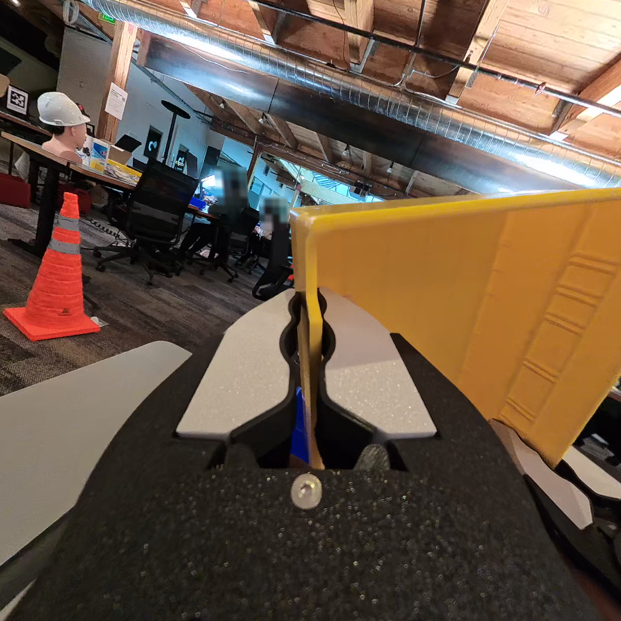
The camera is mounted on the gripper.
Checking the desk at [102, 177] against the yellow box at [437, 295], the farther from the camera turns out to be the desk.
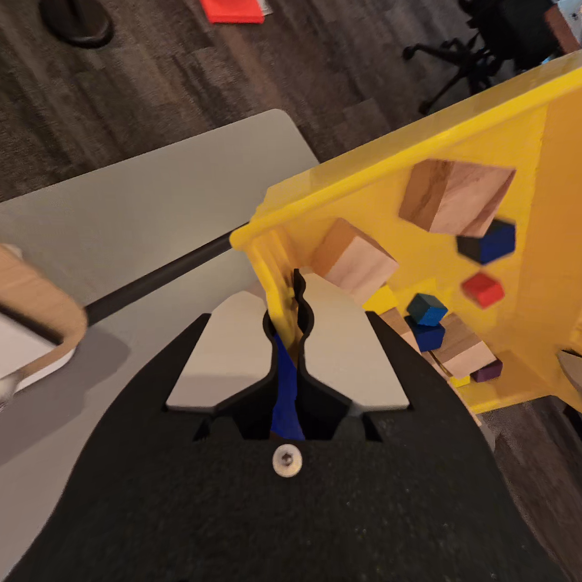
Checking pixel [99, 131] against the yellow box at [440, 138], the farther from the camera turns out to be pixel [99, 131].
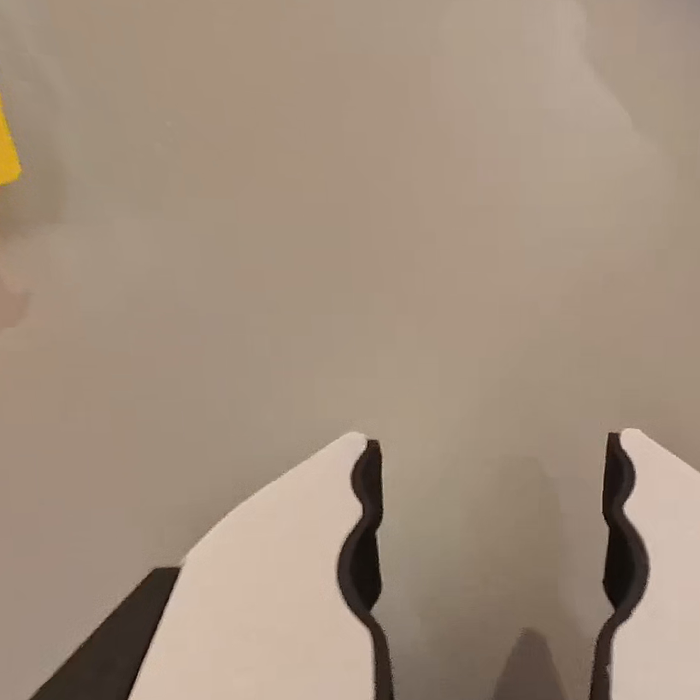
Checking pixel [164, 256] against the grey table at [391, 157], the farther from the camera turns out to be the grey table at [391, 157].
